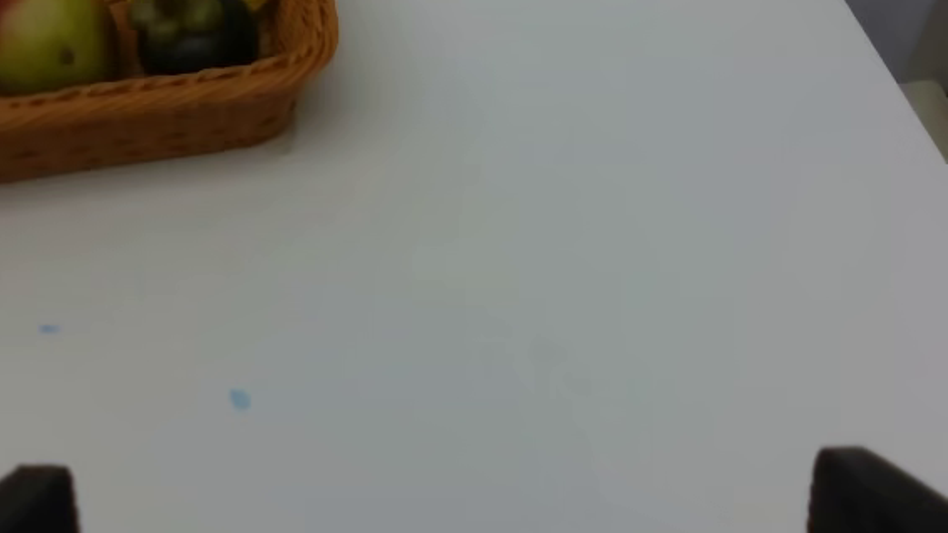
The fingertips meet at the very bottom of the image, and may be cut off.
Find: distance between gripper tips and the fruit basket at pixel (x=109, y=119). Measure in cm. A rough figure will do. 41
